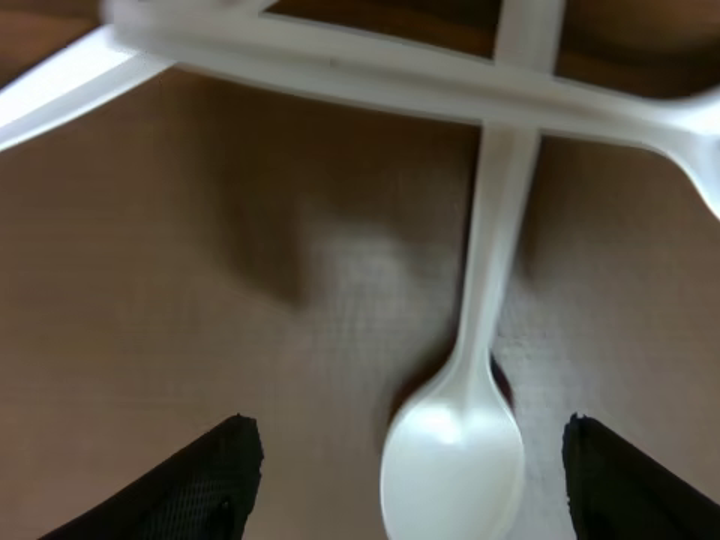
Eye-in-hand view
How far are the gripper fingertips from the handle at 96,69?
3.8 inches
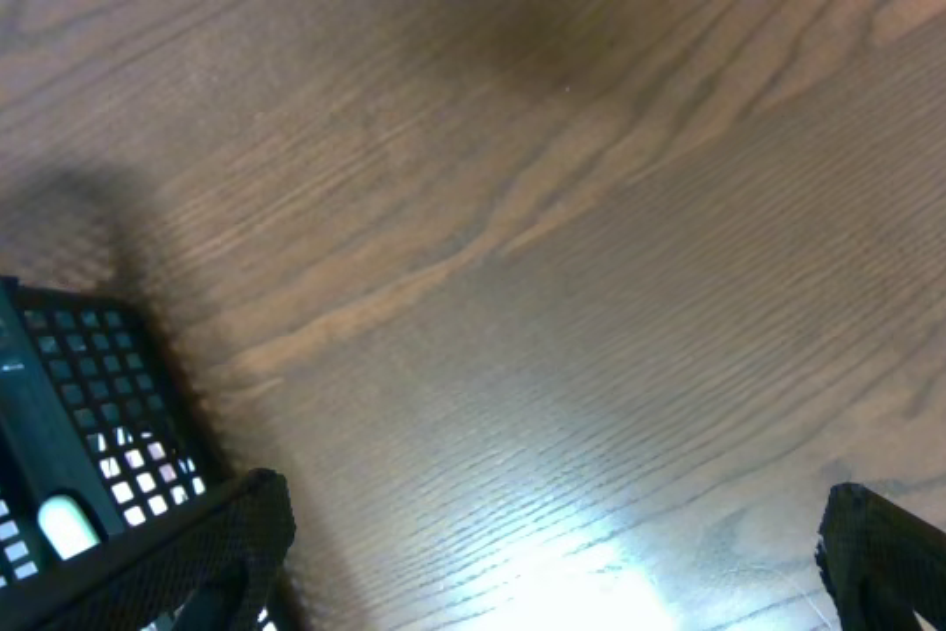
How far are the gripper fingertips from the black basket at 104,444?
10.0 inches
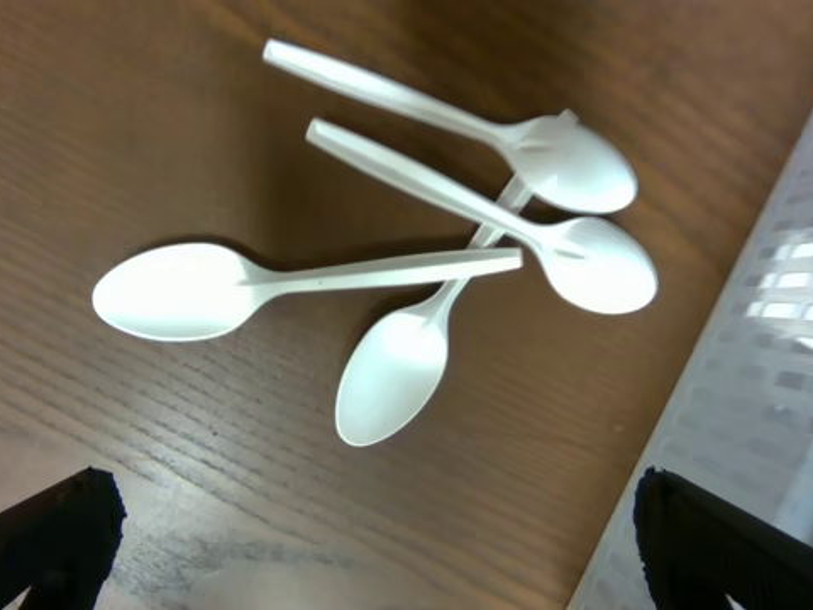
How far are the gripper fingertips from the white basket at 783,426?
6.6 inches
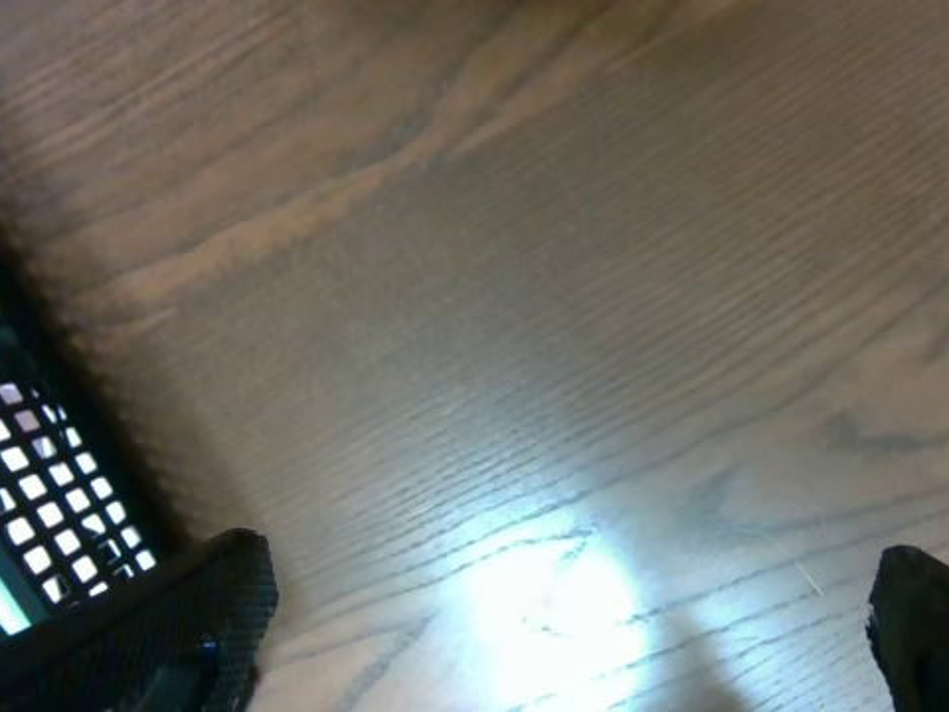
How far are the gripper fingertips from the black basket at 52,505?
9.7 inches
